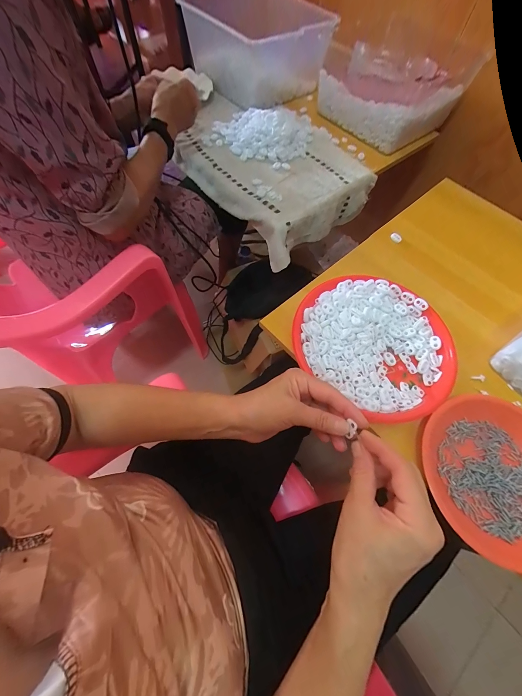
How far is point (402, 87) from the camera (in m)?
0.606
